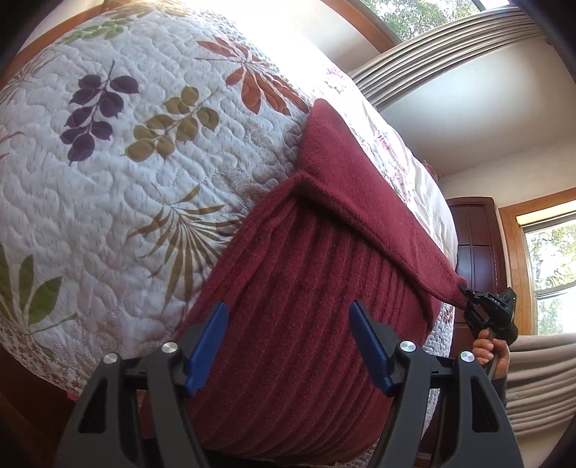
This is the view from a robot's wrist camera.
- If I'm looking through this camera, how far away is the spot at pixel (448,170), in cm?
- 162.5 cm.
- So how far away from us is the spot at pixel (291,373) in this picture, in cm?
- 16.8 cm.
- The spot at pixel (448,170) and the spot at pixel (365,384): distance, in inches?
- 87.1 in.
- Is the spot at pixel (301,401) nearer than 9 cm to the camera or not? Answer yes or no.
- No.
